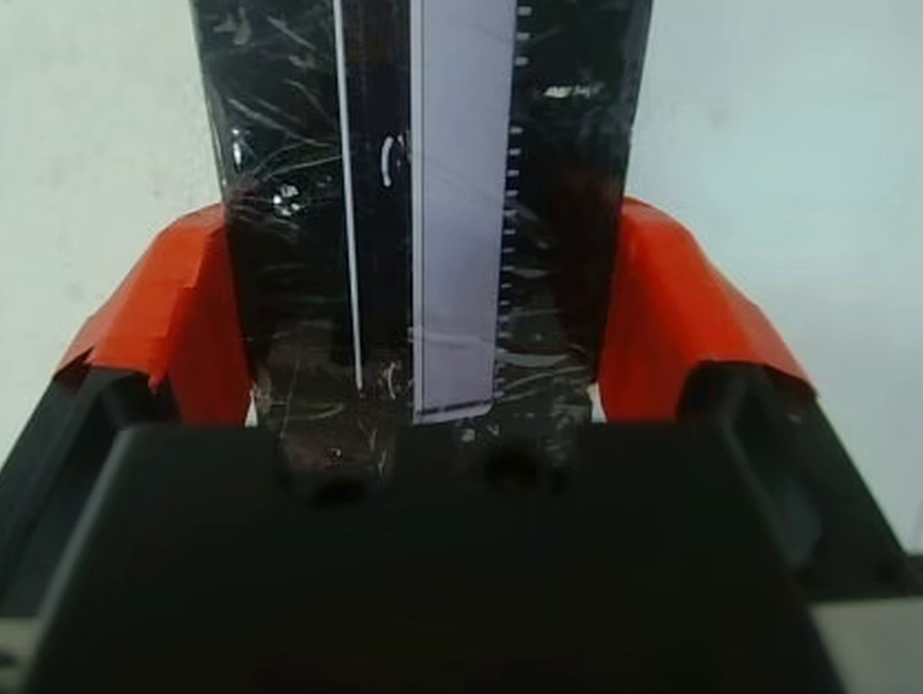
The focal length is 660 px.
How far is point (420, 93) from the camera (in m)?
0.092
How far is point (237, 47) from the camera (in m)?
0.089
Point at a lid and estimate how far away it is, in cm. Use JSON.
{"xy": [425, 56], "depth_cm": 9.0}
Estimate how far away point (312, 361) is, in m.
0.109
